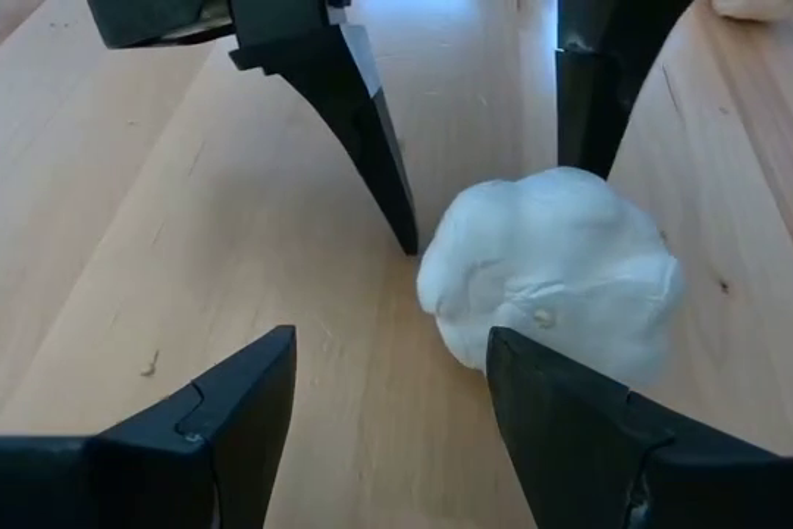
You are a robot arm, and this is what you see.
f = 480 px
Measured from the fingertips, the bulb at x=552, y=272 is 0.042 m away.
